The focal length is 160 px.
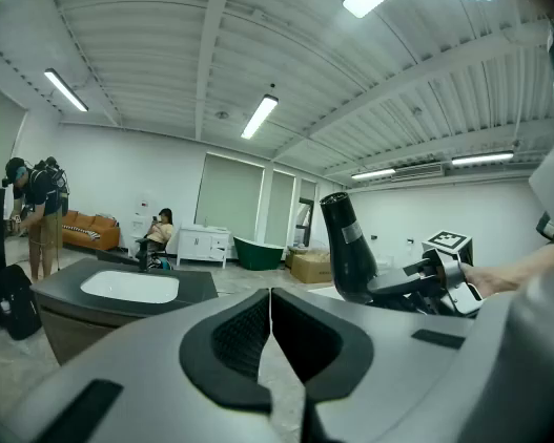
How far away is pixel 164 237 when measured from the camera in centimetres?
228.6

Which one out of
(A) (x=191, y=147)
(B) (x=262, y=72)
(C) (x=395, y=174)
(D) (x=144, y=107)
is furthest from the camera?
(C) (x=395, y=174)

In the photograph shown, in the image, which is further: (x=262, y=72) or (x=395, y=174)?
(x=395, y=174)

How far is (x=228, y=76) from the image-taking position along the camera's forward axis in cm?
151.5

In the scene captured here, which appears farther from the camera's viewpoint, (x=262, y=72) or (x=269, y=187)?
(x=269, y=187)

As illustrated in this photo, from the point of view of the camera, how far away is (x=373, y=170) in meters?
3.376

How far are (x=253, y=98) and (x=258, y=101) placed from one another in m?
0.088

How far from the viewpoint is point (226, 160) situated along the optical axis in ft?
11.871

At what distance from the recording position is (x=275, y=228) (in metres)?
4.314

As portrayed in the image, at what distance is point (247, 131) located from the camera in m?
2.366

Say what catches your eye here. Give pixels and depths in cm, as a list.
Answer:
- hair dryer (350, 255): 23.8 cm

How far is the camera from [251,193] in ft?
13.072

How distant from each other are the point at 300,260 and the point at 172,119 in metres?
3.864

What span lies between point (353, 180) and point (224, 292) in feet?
16.458

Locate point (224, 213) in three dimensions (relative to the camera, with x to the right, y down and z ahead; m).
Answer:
(-1.257, -0.185, 3.663)

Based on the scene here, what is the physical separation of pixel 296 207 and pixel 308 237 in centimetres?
111.3

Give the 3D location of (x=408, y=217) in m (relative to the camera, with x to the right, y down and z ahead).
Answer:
(3.505, -0.063, 3.598)

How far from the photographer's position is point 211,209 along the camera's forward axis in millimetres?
3515
